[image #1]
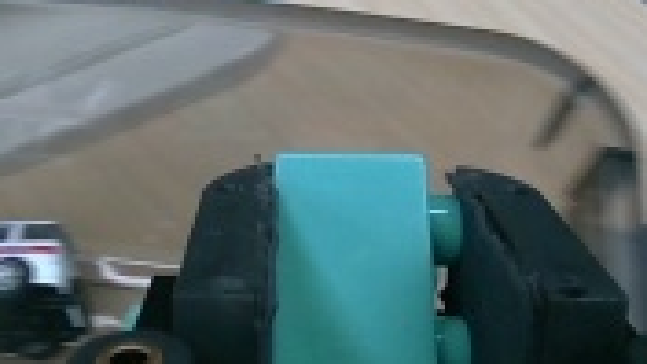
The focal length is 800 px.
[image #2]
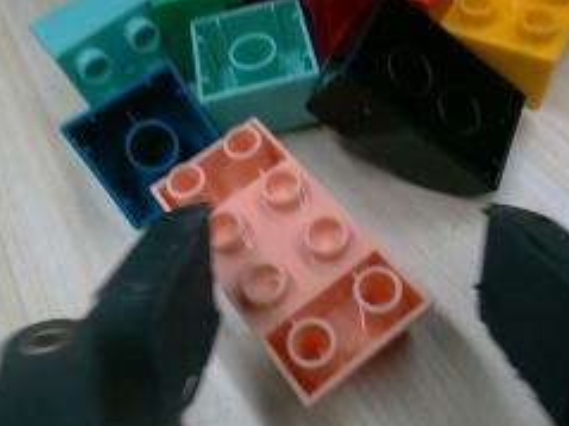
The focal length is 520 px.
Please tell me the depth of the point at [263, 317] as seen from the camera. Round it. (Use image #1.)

The depth is 0.08 m.

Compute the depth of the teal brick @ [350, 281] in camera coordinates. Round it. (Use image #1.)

About 0.09 m.

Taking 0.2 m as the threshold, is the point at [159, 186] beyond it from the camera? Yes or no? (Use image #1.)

Yes

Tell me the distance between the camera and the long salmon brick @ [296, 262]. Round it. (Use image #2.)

Approximately 0.11 m.

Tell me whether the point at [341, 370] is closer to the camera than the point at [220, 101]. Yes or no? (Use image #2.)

Yes

